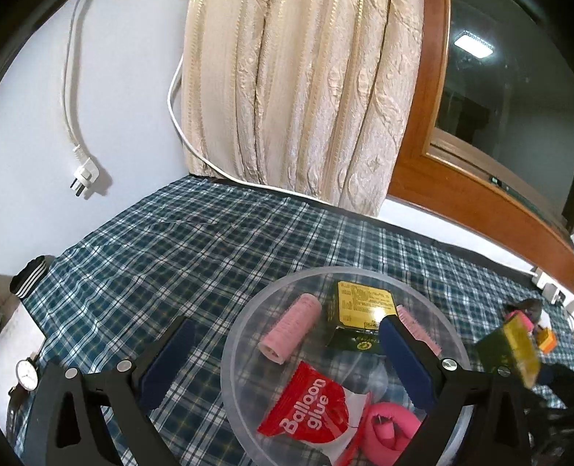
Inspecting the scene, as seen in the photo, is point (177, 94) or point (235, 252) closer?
point (235, 252)

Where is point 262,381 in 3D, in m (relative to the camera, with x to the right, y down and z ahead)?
(-0.020, 0.117, 0.150)

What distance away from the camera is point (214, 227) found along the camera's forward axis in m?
0.317

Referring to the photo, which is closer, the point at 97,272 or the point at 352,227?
the point at 97,272

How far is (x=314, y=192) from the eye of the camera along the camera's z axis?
0.440 m

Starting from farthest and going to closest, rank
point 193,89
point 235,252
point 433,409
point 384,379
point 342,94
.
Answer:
point 193,89
point 342,94
point 235,252
point 384,379
point 433,409

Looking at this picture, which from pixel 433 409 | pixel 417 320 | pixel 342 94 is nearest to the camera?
pixel 433 409

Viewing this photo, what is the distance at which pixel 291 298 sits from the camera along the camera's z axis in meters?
0.210

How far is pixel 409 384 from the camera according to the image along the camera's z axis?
0.063 meters

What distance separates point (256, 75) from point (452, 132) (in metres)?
0.459

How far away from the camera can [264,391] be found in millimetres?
142

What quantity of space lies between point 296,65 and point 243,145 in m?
0.181

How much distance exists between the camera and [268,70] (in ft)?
0.990

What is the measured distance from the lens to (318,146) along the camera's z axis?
1.216ft

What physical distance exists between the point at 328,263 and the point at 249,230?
0.122m

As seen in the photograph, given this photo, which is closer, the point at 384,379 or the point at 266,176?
the point at 384,379

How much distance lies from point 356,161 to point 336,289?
0.860ft

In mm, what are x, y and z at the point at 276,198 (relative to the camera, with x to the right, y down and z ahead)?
(-21, -67, 428)

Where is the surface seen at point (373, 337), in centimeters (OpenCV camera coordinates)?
(7.2, 8.5, 16.0)

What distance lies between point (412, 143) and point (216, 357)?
1.417 feet

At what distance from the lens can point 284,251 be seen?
29.7cm

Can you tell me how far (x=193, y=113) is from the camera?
375 millimetres

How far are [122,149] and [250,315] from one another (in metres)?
0.361
